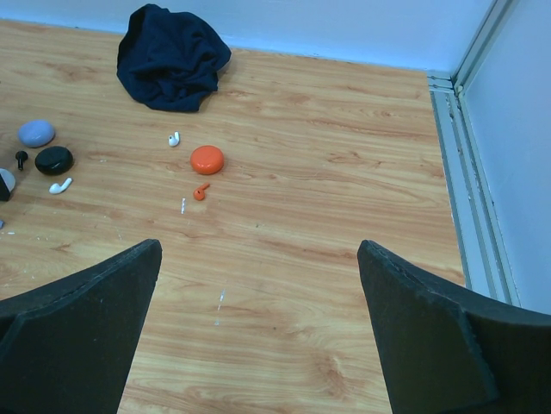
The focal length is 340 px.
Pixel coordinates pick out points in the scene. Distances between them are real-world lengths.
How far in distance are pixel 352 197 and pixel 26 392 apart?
44.9 cm

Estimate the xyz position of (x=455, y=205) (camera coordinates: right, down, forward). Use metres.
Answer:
(0.277, 0.001, 0.504)

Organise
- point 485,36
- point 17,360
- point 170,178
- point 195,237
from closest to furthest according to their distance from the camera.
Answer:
1. point 17,360
2. point 195,237
3. point 170,178
4. point 485,36

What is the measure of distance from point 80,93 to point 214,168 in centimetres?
31.9

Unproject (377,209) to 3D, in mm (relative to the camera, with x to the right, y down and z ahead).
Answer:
(148, 6, 474)

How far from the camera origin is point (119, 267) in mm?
111

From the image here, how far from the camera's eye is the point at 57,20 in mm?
741

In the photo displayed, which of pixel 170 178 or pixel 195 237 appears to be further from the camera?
pixel 170 178

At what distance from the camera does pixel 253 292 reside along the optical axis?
396 millimetres

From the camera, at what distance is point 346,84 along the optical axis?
642mm

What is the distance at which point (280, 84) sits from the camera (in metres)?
0.636

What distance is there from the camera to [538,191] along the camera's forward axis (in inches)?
17.67

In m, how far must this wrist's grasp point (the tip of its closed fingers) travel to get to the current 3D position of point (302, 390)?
0.255

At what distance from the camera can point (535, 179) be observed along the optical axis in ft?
1.502

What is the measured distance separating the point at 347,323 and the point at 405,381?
11.55 inches

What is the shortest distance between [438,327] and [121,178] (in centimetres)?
48.9

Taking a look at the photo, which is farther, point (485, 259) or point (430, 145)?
point (430, 145)

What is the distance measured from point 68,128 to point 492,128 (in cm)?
72.2

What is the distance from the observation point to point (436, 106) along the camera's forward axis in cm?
64.5

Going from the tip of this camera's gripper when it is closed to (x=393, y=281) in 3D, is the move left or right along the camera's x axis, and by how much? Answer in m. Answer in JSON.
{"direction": "right", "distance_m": 0.046}

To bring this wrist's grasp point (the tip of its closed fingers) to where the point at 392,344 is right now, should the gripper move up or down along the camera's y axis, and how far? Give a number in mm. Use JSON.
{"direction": "down", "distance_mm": 27}

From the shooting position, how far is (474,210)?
510 mm

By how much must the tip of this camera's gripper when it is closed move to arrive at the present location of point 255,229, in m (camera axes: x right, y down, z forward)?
(-0.017, 0.014, 0.298)

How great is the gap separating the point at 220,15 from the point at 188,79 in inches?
8.09

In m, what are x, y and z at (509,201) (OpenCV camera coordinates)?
(0.360, -0.005, 0.505)

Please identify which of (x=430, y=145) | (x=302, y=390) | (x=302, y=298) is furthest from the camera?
(x=430, y=145)

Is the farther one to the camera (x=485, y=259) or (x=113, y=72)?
(x=113, y=72)
